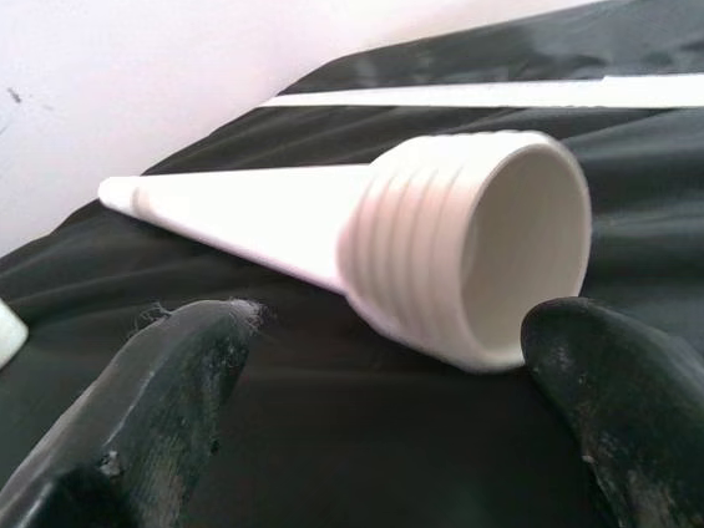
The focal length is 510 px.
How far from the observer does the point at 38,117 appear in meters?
0.480

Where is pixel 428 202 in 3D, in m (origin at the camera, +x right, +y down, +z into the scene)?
(0.014, -0.012, 0.096)

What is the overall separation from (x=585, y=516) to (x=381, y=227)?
6.3 cm

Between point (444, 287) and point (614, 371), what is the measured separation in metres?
0.031

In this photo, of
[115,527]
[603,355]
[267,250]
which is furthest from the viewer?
[267,250]

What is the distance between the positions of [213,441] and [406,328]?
43 millimetres

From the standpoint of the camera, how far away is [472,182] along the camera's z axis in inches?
3.63

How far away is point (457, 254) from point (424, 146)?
0.031m

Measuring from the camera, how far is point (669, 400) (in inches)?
2.58

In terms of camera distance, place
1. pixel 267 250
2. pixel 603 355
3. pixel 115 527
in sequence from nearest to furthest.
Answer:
pixel 115 527, pixel 603 355, pixel 267 250

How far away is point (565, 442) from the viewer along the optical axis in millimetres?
94

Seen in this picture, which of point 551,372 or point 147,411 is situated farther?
point 551,372

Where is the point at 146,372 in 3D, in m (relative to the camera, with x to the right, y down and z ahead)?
(-0.027, 0.014, 0.066)

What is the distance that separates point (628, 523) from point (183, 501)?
0.211ft

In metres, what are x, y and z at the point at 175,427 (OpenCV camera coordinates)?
(-0.024, 0.022, 0.067)

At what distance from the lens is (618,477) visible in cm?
7.4

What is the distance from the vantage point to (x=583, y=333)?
0.277 feet

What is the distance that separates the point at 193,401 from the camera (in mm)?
73

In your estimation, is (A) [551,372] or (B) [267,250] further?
(B) [267,250]

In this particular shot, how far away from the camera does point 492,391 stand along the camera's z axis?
10.5 centimetres

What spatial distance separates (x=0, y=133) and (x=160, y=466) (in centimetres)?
53.6

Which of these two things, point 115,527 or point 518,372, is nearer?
point 115,527

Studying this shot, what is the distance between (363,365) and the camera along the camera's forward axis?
0.122m
